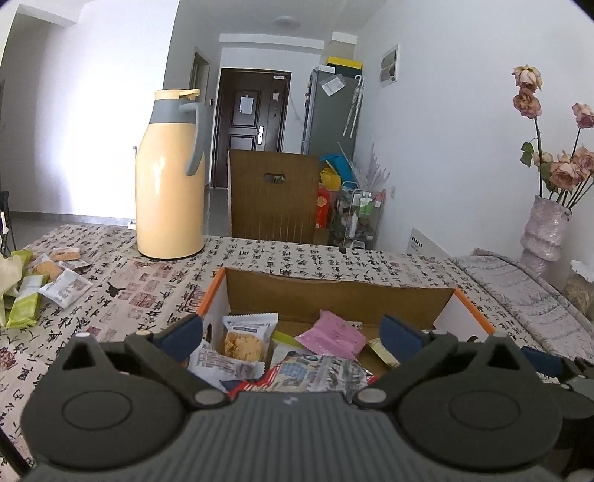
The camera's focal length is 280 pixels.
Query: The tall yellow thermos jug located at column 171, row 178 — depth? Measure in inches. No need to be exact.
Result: Roughly 17in
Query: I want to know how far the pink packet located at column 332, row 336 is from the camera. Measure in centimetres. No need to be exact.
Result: Roughly 29cm
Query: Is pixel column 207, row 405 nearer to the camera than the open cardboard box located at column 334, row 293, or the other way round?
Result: Pixel column 207, row 405
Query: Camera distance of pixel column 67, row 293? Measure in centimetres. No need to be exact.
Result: Roughly 31cm
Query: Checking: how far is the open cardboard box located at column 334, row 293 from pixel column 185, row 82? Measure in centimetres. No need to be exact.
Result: Roughly 329cm
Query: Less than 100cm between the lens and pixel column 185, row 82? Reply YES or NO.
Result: NO
